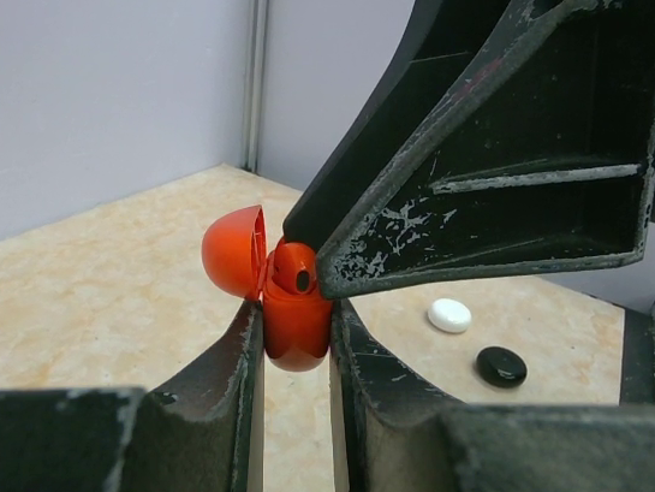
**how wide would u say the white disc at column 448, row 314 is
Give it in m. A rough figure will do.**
0.05 m

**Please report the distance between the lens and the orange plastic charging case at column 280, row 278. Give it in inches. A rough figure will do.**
5 in

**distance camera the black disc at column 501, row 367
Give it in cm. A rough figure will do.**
47 cm

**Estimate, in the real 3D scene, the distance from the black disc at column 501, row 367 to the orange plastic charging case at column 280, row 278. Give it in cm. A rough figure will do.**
41 cm

